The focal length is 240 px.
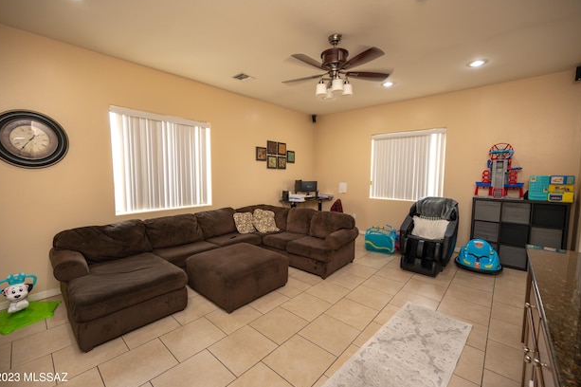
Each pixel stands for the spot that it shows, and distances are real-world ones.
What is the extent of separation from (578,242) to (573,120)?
1683mm

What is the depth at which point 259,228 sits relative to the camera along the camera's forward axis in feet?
14.0

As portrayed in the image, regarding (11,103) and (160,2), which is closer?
(160,2)

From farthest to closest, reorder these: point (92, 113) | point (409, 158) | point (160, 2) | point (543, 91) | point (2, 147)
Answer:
point (409, 158) → point (543, 91) → point (92, 113) → point (2, 147) → point (160, 2)

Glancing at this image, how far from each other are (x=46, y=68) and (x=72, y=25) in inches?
25.5

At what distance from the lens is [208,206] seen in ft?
14.0

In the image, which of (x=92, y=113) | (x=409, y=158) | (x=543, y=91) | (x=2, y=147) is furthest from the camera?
(x=409, y=158)

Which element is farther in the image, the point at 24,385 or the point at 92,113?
the point at 92,113

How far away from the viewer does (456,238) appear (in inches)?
167

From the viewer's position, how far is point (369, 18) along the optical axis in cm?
225

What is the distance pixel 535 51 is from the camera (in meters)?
2.84

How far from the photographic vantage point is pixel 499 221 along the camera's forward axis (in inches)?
149

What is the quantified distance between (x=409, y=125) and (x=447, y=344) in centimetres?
388

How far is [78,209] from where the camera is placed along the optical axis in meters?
2.94

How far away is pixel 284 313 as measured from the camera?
255 centimetres

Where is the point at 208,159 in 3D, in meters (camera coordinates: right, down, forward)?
(-1.43, -0.59, 4.21)

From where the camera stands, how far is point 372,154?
536 centimetres

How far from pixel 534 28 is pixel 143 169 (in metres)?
4.81

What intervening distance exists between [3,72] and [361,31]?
3647 mm

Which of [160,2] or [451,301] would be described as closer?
[160,2]

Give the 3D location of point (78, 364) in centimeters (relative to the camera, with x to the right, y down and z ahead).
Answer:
(-164, 132, 185)

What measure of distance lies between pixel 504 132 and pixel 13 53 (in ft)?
21.1

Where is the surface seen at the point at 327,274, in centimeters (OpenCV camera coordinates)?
(52, 114, 340)
